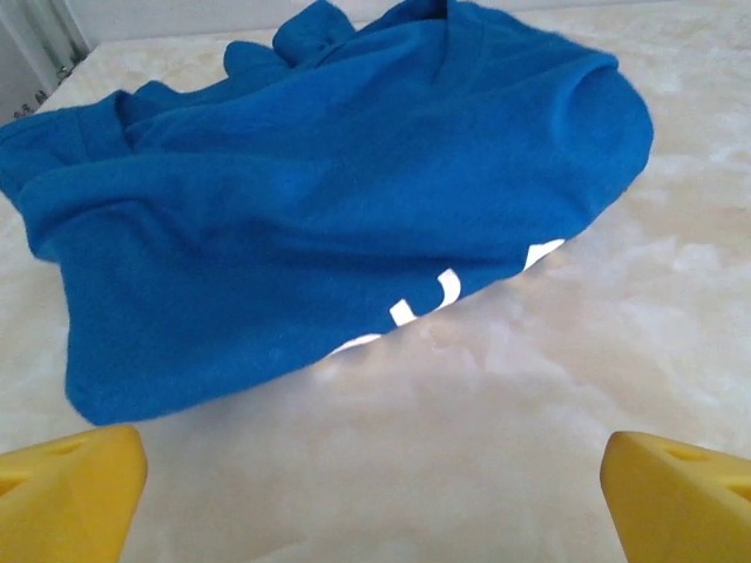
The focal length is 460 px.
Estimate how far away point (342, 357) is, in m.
0.173
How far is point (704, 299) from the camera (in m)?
0.174
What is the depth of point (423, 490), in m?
0.140
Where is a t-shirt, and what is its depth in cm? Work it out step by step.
Pixel: (316, 188)
Opposite edges: (64, 282), (617, 63)
Apparent span = √((617 - 64)² + (282 - 63)²) = 595 px
Actual span ≈ 21.0 cm
Distance = focal length × actual span / apparent span = 460 × 21.0 / 595 = 16.2 cm
